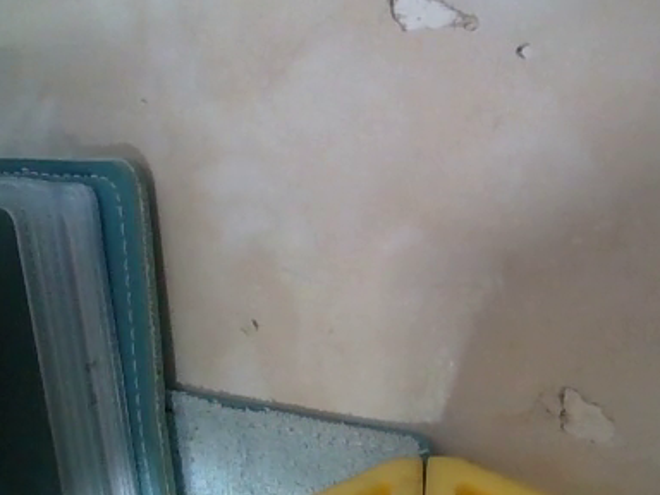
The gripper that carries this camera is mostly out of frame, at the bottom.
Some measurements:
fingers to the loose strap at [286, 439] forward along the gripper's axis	1.5 cm.
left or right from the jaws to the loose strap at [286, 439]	Left.
